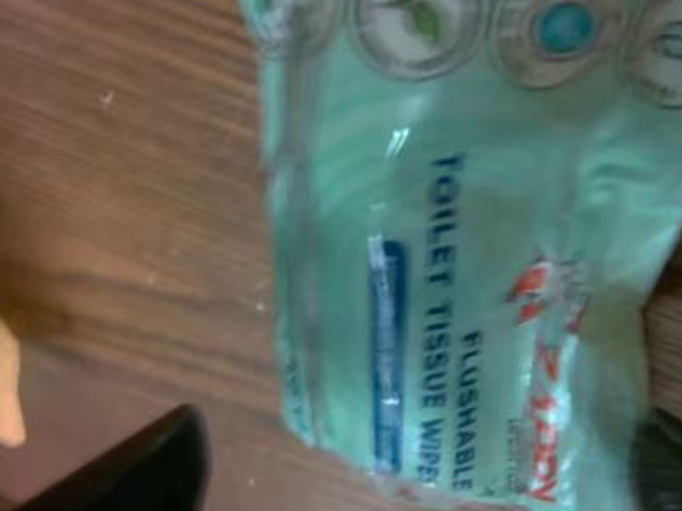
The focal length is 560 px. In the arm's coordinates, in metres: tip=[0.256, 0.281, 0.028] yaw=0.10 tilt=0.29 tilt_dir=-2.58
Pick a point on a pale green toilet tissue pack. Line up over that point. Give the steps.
Pale green toilet tissue pack: pixel (531, 73)
Going straight down, the gripper lands at: (415, 436)
Error right in the image ≈ 0.013 m
Error up in the image ≈ 0.062 m
Image right, in the arm's axes = (cos(yaw), sin(yaw)) = (cos(0.10), sin(0.10)) = (0.995, 0.100)
Image up, in the arm's axes = (-sin(yaw), cos(yaw)) = (-0.100, 0.995)
Move = error right × image right + error up × image up = 0.013 × (0.995, 0.100) + 0.062 × (-0.100, 0.995) = (0.007, 0.063) m
Goal = tip + move = (0.256, 0.281) + (0.007, 0.063) = (0.263, 0.344) m
Length of the move = √(0.007² + 0.063²) = 0.063 m
Lined up before the move (within 0.02 m)? 0.063 ≥ 0.02, so no
